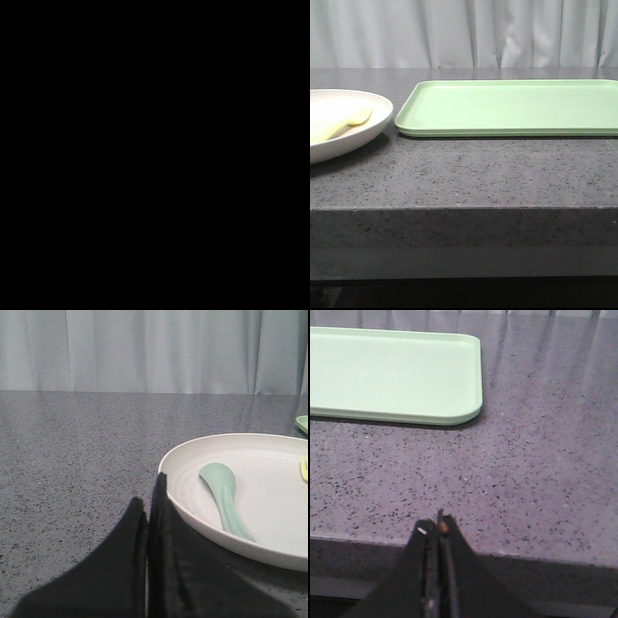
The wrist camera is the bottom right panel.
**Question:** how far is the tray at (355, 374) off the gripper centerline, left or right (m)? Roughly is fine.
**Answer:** Approximately 0.09 metres to the left.

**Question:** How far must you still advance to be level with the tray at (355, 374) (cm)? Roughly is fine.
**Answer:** 28 centimetres more.

